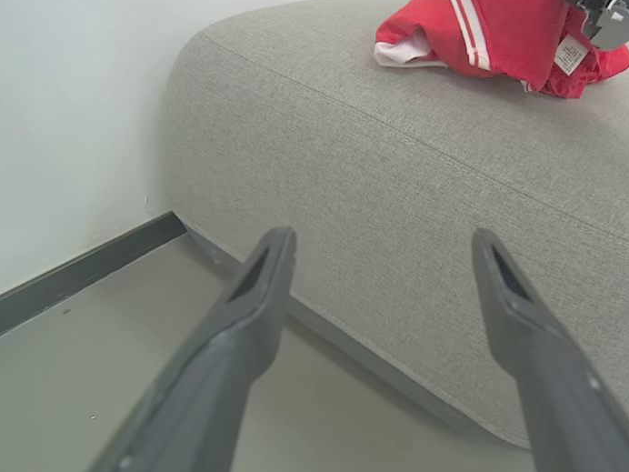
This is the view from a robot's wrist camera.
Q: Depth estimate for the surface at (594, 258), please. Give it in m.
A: 0.296 meters
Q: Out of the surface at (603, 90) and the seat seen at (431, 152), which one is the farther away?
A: the surface at (603, 90)
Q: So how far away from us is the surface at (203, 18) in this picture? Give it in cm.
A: 53.3 centimeters
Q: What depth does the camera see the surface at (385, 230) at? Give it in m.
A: 0.371 meters
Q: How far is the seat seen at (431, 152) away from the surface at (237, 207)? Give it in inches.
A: 8.6 inches
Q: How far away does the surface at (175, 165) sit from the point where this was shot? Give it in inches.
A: 20.2 inches
